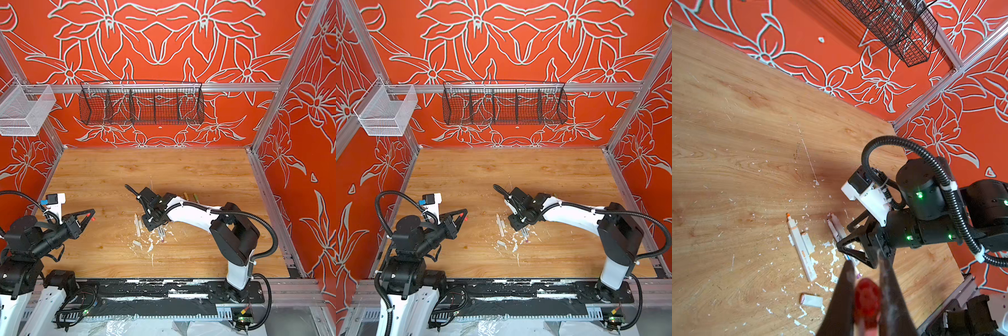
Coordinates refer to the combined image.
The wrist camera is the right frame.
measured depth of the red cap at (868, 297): 76 millimetres.
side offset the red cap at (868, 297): Right: 3 millimetres.
